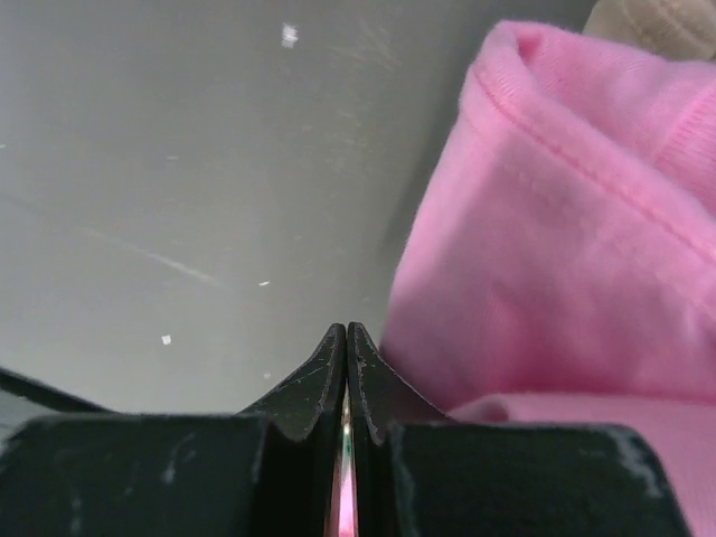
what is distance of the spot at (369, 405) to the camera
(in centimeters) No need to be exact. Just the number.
8
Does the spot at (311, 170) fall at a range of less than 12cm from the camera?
Nope
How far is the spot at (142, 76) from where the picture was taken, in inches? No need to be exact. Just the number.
6
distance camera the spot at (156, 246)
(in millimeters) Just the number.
204
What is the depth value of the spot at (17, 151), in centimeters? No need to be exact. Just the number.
19
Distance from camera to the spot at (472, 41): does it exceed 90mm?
Yep
